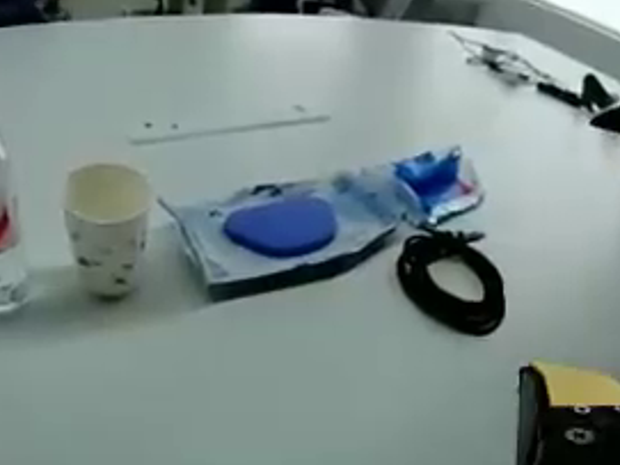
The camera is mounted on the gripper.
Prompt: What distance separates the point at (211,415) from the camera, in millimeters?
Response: 284 millimeters.

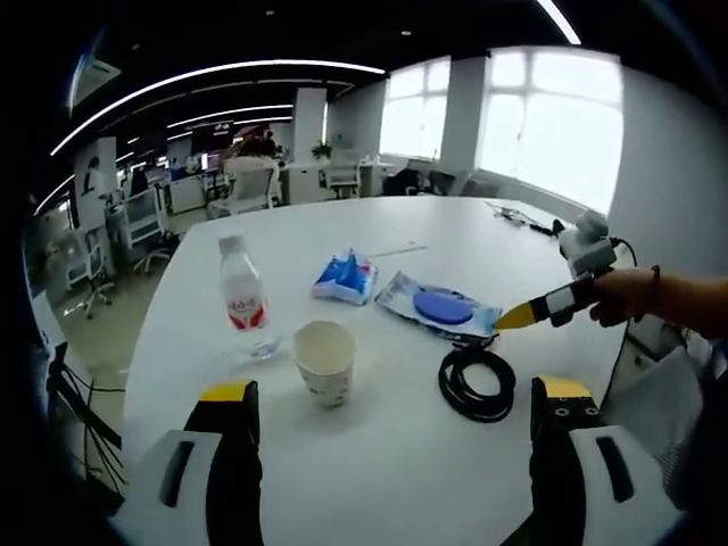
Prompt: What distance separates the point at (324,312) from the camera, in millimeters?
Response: 394 millimeters.

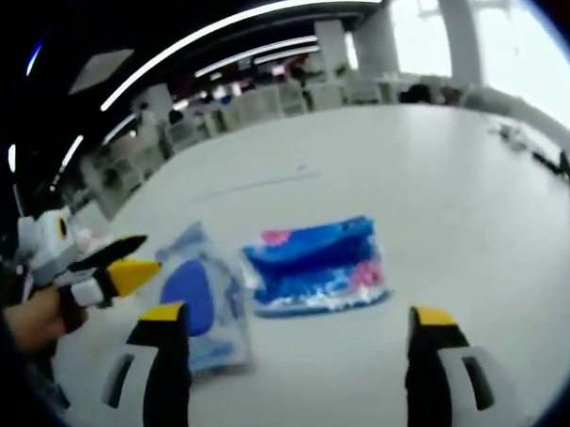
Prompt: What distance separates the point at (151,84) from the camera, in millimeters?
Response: 3263 millimeters.

